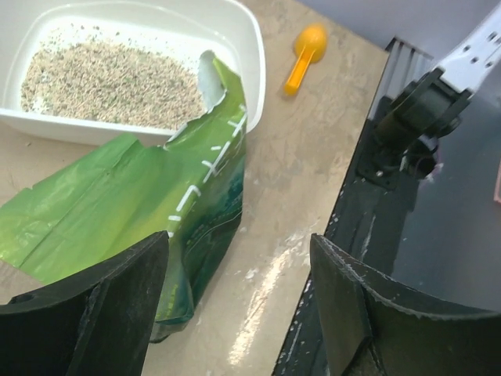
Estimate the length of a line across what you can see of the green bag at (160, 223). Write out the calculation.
True size ≈ 16.8 cm
Edges: (102, 145), (206, 284)
Apparent size = sqrt((206 - 102)^2 + (284 - 145)^2) = 174 px
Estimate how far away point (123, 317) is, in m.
0.096
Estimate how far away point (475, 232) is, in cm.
50.8
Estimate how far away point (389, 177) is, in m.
0.506
